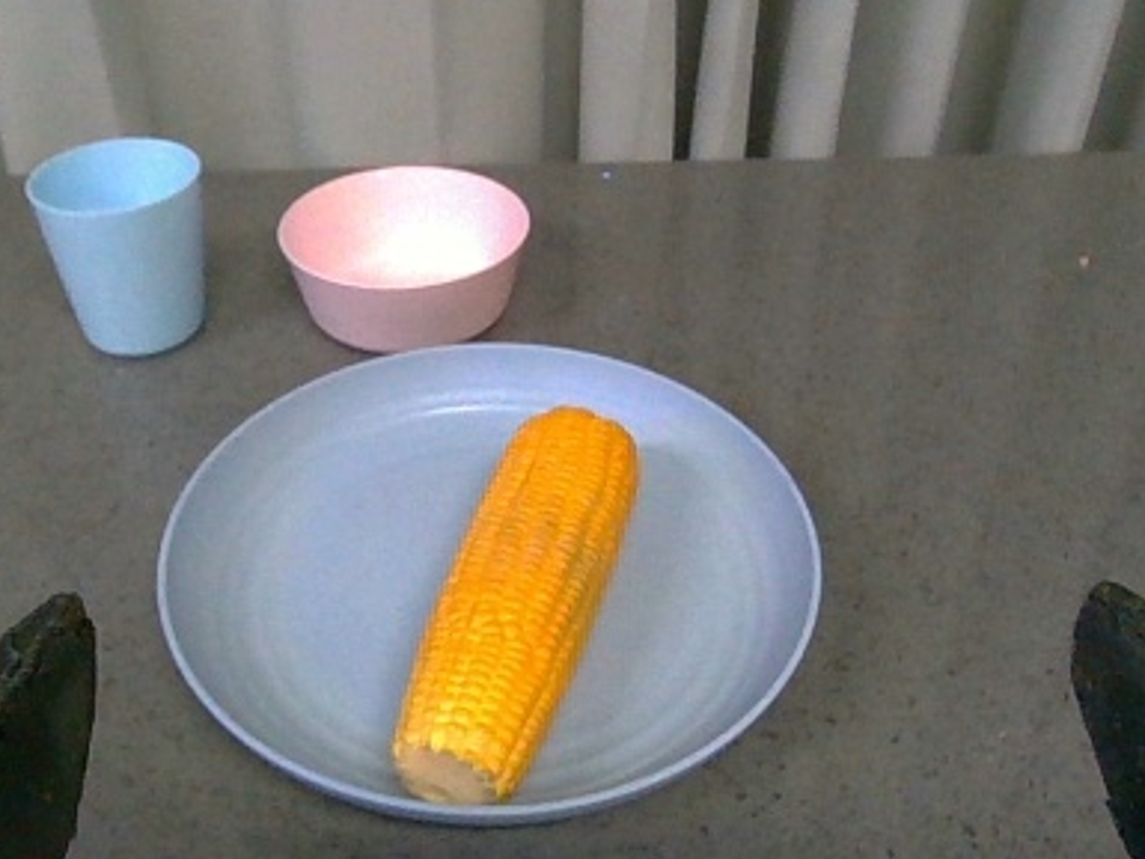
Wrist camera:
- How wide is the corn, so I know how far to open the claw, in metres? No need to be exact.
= 0.05
